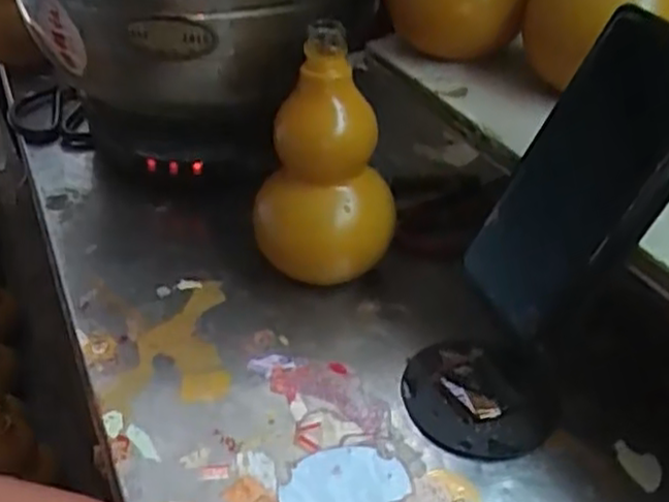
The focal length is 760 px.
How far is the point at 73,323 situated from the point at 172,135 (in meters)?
0.20

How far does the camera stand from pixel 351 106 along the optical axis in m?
0.51

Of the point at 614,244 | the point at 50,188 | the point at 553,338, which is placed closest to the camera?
the point at 614,244

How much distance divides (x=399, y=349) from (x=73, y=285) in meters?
0.23

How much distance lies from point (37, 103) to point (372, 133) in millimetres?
383

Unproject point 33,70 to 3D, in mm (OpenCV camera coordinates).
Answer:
(-287, -172, 709)

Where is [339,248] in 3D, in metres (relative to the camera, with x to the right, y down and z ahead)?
(0.003, -0.002, 0.533)

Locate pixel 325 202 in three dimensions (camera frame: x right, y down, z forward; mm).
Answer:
(-6, -33, 517)

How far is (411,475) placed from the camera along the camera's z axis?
16.74 inches

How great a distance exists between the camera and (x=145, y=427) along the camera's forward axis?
1.432ft

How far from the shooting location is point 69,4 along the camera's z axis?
1.697 ft

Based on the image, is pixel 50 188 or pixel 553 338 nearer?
pixel 553 338

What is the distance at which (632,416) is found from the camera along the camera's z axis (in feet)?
1.45

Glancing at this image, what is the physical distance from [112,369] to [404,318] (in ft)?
0.65

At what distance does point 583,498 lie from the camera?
1.377 ft

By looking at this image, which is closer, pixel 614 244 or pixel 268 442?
pixel 614 244

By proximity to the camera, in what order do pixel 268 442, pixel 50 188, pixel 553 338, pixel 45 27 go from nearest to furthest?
1. pixel 268 442
2. pixel 553 338
3. pixel 45 27
4. pixel 50 188

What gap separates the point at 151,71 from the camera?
20.61 inches

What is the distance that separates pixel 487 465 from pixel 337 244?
183mm

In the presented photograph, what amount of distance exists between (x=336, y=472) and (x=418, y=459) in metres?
0.05

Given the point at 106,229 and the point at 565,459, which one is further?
the point at 106,229

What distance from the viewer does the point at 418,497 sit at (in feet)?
1.35

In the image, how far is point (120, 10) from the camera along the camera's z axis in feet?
1.70
